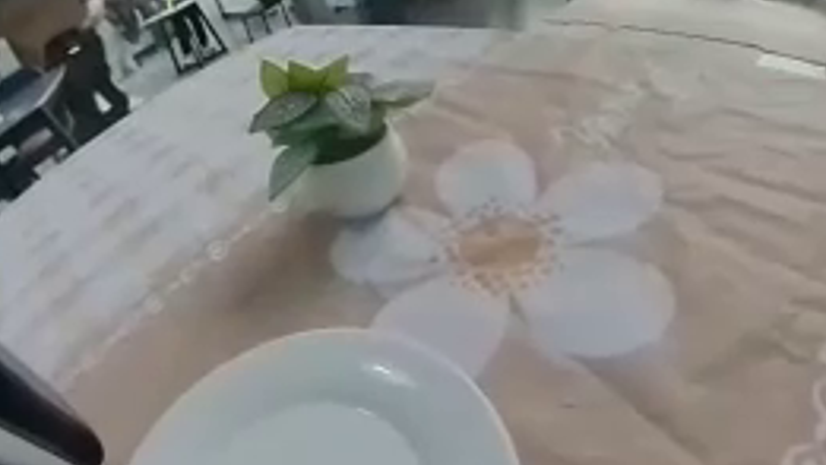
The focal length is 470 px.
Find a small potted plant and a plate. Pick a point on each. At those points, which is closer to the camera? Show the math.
Small potted plant: at (324, 118), depth ~ 22.2 cm
Plate: at (318, 422), depth ~ 17.3 cm
Depths: 17.3 < 22.2
Closer to the camera: plate
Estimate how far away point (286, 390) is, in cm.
18.2
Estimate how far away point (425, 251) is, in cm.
23.8
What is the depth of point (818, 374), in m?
0.144
